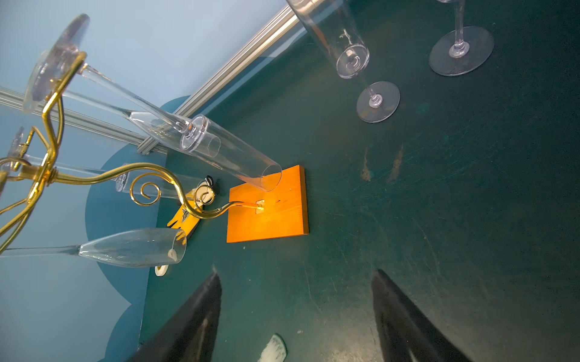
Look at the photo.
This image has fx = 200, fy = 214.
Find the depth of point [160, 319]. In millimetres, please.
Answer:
Approx. 591 mm.
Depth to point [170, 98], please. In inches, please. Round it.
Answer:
Approx. 27 in.
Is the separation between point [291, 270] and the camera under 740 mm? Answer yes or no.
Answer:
Yes.
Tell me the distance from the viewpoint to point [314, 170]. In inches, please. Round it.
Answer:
Approx. 15 in.
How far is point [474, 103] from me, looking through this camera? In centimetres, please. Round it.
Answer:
Approx. 27 cm.
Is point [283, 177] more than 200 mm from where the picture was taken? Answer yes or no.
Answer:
Yes.
